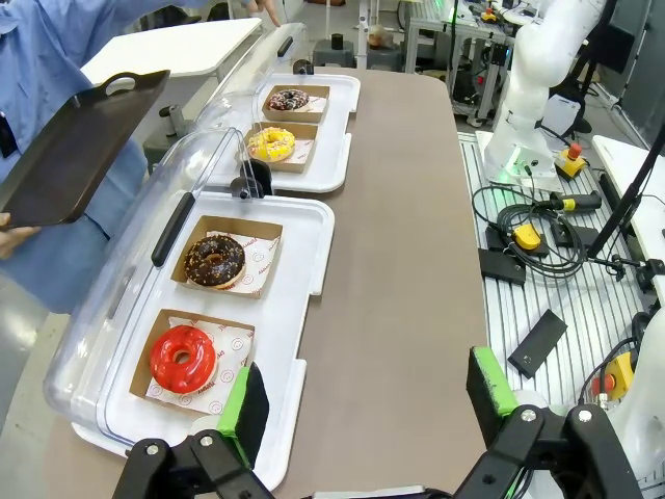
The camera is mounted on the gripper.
How far back from the lens is point column 362, row 439 in cm? Format: JSON
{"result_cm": 41.7}
Give me the range from the camera to point column 383, row 193. I need it in cm. Format: JSON
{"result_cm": 67.5}
Give me the depth of point column 151, row 357. I need it in cm. Format: JSON
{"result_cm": 44.0}
Estimate depth: point column 521, row 115. I need it in cm. Format: JSON
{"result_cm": 80.8}
Tell me if point column 493, row 339 is farther away than point column 614, row 119. Format: JSON
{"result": false}
Estimate how far from the lens point column 567, row 119 is. I need it in cm. Format: JSON
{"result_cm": 187.8}
Compute the norm of the vector from point column 151, row 357 to point column 493, row 339. I need it in cm. Format: JSON
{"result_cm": 58.5}
Distance between point column 362, row 439 and point column 521, row 115 please
I need it in cm. Format: JSON
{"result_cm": 81.3}
